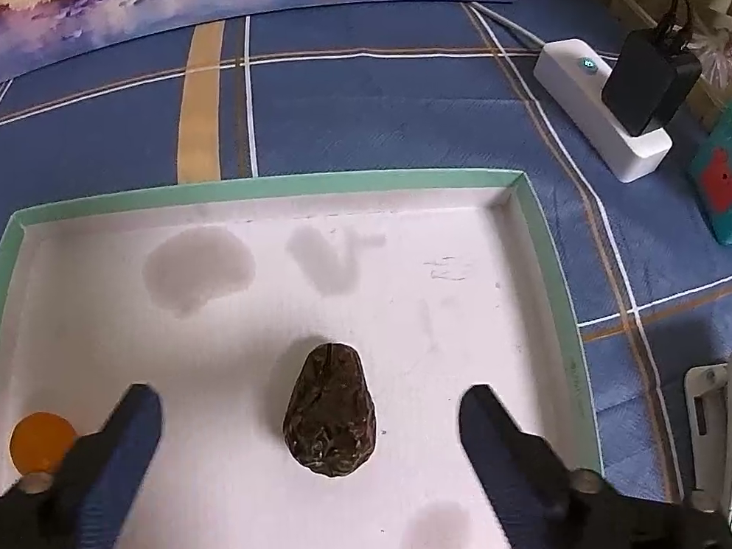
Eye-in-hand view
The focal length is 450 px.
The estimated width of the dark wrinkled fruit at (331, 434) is 3.4 cm.
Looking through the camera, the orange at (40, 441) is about 16.6 cm away.
